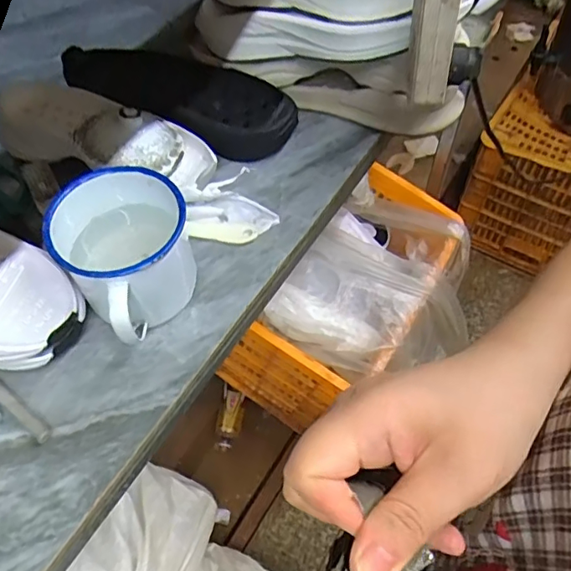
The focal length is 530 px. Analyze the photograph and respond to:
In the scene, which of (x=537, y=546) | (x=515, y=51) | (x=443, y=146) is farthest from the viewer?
(x=515, y=51)

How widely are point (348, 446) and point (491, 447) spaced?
53 mm

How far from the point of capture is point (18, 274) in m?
0.45

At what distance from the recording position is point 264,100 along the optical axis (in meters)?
0.56

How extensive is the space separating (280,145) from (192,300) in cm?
19.0

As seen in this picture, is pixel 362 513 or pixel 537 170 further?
pixel 537 170

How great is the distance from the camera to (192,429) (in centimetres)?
127.3

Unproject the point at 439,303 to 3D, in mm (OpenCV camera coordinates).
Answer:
(293, 34, 1012)

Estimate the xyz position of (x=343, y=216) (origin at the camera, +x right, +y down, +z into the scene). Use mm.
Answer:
(125, -148, 1138)

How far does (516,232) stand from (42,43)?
4.228ft

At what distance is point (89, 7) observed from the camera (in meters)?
0.74

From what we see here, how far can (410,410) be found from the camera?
19.7 centimetres

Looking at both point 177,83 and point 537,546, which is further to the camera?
point 177,83

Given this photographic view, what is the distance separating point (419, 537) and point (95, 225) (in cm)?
34.8

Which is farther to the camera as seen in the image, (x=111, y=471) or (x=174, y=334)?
(x=174, y=334)

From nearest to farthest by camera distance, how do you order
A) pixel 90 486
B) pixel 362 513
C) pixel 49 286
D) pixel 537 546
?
pixel 362 513, pixel 537 546, pixel 90 486, pixel 49 286

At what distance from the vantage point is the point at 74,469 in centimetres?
39.8

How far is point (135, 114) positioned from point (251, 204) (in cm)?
13.7

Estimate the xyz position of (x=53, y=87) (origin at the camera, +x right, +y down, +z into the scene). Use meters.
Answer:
(-0.249, -0.212, 0.569)

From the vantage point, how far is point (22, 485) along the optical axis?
39.3cm

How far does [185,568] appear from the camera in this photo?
3.132ft

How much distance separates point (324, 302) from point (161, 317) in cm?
54.8

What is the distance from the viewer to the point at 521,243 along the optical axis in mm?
1532
